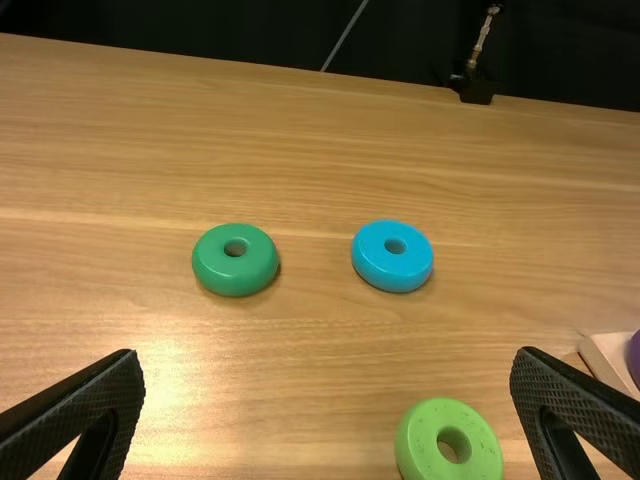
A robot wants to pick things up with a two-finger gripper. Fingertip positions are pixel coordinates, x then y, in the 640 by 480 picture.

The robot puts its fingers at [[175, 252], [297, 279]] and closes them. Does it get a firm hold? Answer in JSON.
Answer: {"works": true}

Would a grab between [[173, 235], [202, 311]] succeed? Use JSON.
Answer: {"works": false, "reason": "slips"}

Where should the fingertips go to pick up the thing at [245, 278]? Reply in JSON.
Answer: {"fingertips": [[177, 266], [292, 263]]}

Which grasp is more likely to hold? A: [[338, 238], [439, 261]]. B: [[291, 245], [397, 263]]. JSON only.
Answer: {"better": "A", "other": "finger_hits_object"}

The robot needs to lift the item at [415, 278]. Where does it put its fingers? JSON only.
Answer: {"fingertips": [[338, 242], [442, 280]]}

